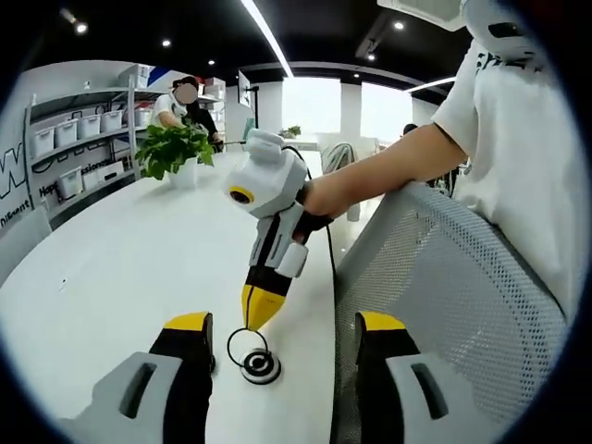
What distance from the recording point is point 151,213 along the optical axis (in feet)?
1.71

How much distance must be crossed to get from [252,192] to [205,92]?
4589 millimetres

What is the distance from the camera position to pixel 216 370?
0.17 meters

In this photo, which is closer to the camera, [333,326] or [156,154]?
[333,326]

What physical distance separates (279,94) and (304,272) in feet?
19.46

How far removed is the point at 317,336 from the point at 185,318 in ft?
0.59

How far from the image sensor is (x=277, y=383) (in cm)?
15.9

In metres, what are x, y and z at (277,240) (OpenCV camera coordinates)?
(-0.015, 0.014, 0.190)

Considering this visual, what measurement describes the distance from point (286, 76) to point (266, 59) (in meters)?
1.07

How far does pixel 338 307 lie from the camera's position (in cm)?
28.1

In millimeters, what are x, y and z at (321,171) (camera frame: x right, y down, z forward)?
(156, -295, 1025)

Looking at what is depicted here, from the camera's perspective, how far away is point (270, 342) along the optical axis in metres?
0.21

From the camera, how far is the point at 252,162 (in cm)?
17.7

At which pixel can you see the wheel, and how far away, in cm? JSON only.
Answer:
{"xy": [260, 368], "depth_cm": 16.0}

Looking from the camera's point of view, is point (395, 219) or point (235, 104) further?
point (235, 104)

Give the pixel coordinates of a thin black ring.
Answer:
(231, 344)

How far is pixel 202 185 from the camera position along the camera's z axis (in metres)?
0.78

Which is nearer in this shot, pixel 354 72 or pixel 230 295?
pixel 230 295

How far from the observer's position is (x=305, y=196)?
213 mm
